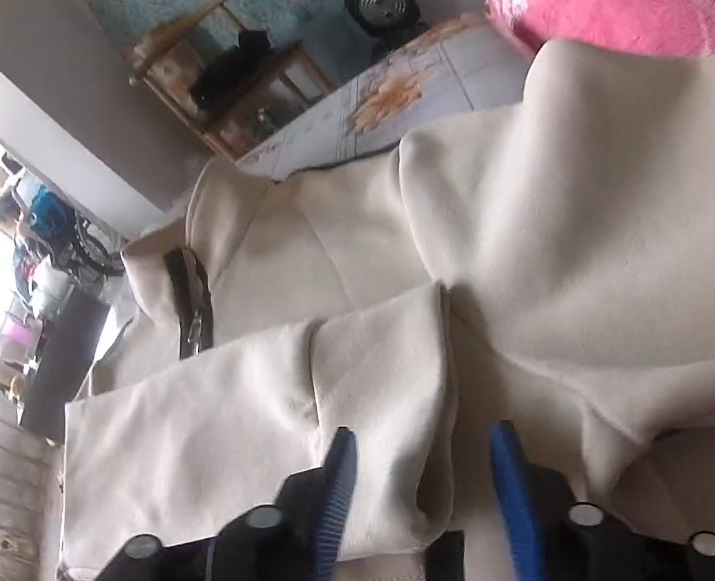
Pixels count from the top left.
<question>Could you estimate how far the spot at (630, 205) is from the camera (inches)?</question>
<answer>I'd estimate 4.9 in.</answer>
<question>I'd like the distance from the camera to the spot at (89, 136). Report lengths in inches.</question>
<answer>It's 52.7 in away.</answer>
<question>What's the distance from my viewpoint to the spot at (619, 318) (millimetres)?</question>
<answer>Depth: 112 mm.</answer>
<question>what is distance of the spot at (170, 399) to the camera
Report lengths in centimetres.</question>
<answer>Roughly 26.1 cm from the viewpoint.</answer>
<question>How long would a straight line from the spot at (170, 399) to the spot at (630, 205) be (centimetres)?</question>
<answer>28.0 cm</answer>
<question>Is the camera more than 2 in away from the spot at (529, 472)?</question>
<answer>Yes</answer>
